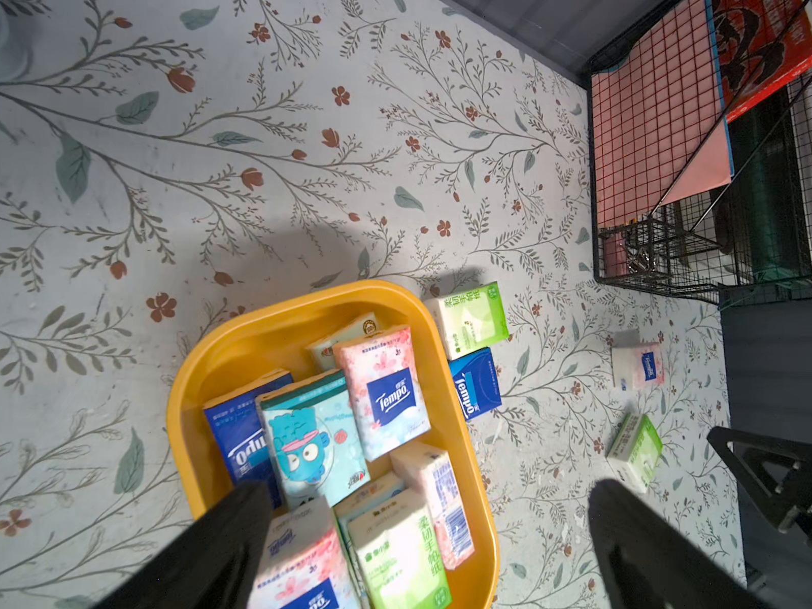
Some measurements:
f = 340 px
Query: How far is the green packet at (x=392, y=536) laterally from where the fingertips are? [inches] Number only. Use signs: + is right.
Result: -0.8
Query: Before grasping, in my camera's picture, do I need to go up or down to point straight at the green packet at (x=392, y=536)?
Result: down
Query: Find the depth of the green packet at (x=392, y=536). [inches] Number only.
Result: 8.5
